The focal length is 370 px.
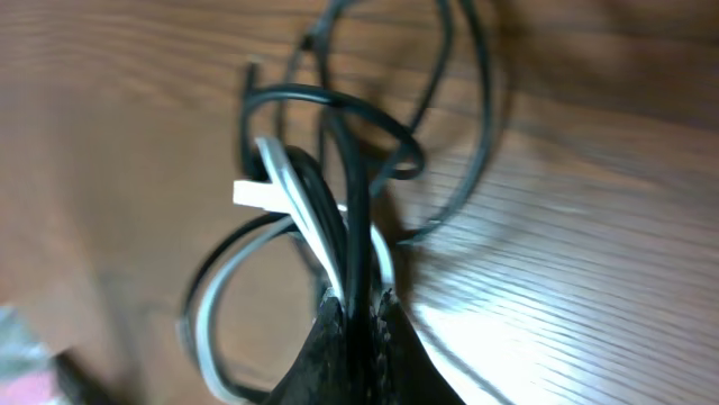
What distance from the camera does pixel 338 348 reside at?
72 millimetres

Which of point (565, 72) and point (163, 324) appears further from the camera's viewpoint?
point (163, 324)

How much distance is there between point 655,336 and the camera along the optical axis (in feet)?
0.435

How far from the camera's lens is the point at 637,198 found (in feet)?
0.423

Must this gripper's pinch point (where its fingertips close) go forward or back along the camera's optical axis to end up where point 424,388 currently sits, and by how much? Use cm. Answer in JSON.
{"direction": "back", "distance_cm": 4.0}

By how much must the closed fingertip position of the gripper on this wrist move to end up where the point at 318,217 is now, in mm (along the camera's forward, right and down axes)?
(6, -10, -30)

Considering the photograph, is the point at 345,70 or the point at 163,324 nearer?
the point at 345,70

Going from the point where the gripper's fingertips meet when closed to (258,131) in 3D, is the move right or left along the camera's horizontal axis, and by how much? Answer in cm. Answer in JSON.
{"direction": "left", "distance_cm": 6.2}

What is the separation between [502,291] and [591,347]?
1.51 inches

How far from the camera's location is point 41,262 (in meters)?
0.558

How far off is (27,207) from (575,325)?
2.341 feet

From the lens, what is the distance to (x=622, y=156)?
12.9 centimetres

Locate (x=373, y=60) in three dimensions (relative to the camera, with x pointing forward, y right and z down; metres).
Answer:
(0.178, 0.008, -0.069)

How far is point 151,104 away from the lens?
300mm

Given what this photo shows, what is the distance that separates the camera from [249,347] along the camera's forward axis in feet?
0.913

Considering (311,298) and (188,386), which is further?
(188,386)

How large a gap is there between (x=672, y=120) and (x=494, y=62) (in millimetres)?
64

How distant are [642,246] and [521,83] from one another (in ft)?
0.245

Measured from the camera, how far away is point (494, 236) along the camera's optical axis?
16.0 cm

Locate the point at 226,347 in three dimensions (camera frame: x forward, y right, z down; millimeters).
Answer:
(298, -107, 120)

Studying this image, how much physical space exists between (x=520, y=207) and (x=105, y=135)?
1.263 ft

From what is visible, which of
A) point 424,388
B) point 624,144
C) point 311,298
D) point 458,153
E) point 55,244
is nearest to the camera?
point 424,388

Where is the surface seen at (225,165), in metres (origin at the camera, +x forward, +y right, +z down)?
(0.258, -0.093, -0.025)

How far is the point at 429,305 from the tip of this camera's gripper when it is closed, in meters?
0.098

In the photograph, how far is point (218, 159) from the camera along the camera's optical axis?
0.261 metres

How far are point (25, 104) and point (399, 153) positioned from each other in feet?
1.833

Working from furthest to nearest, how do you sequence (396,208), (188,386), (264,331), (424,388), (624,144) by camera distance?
(188,386) > (264,331) > (396,208) > (624,144) > (424,388)
